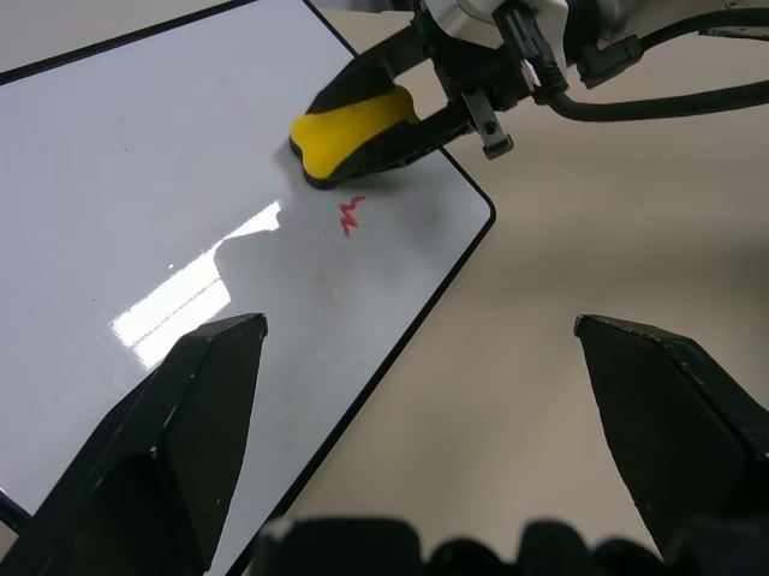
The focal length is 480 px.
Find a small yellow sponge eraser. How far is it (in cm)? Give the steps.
Location: (327, 137)
Endpoints: (301, 153), (412, 104)
Size in pixels = sqrt((412 - 301)^2 + (153 - 104)^2) = 121 px
Actual size ≈ 6.1 cm
Distance = focal length * actual size / size in pixels = 480 * 6.1 / 121 = 24.2 cm
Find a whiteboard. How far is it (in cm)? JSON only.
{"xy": [161, 213], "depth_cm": 19.5}
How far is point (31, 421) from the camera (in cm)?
14.8
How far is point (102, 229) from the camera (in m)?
0.181
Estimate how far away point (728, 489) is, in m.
0.061
